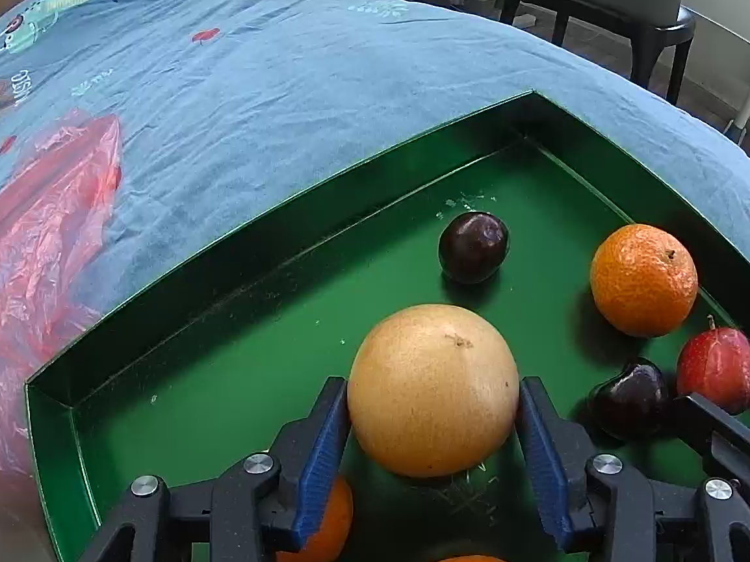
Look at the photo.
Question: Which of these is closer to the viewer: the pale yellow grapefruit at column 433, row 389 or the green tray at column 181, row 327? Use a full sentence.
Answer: The nearer to the camera, of the pale yellow grapefruit at column 433, row 389 and the green tray at column 181, row 327, is the pale yellow grapefruit.

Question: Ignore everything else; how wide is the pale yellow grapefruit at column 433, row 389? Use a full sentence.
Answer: For the pale yellow grapefruit at column 433, row 389, the width is 0.047 meters.

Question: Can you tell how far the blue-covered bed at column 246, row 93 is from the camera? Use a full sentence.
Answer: From where the picture was taken, the blue-covered bed at column 246, row 93 is about 0.259 meters away.

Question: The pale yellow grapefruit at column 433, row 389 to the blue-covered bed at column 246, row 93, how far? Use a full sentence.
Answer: Taking depth into account, the pale yellow grapefruit at column 433, row 389 and the blue-covered bed at column 246, row 93 are 0.277 meters apart.

